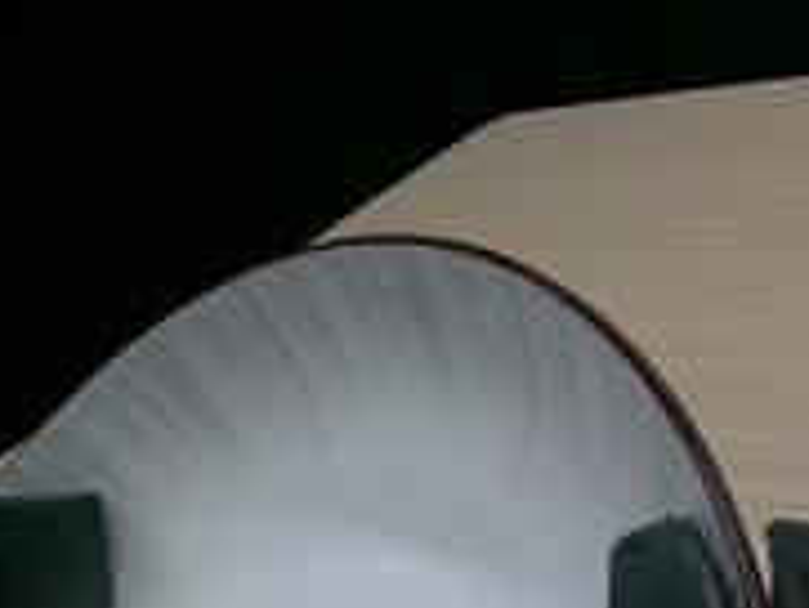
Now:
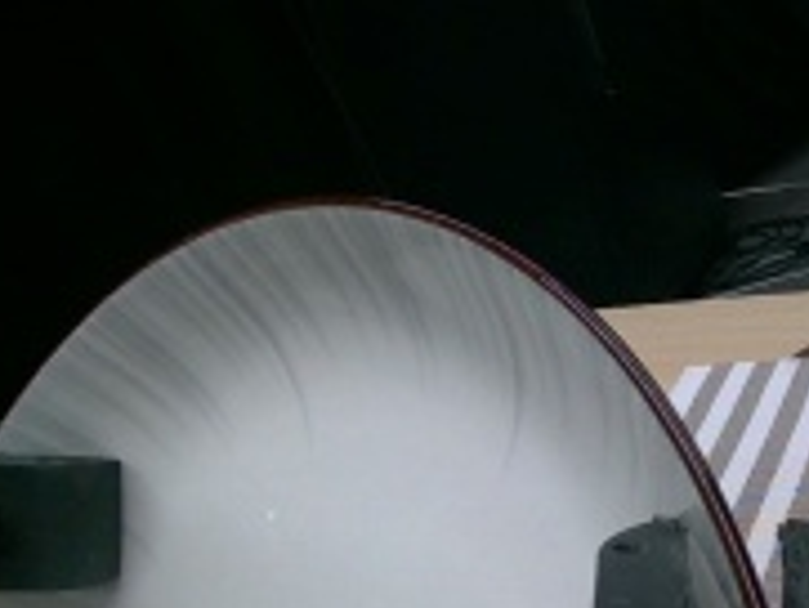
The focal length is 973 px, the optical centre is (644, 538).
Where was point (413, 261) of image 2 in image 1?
moved
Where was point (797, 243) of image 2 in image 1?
out of view
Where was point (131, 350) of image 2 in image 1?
moved
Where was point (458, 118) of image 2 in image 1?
out of view
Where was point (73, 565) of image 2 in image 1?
moved
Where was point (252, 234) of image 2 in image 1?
moved
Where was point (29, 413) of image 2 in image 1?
moved
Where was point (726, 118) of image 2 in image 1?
out of view
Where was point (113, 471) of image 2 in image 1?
moved
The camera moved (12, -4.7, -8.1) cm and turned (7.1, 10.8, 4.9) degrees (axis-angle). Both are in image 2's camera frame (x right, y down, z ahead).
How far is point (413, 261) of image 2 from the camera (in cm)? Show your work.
In image 1: it moved, so can't triangulate
Depth ~ 12.8 cm
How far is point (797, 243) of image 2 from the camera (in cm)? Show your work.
In image 1: out of view, so can't triangulate
Depth ~ 226.1 cm
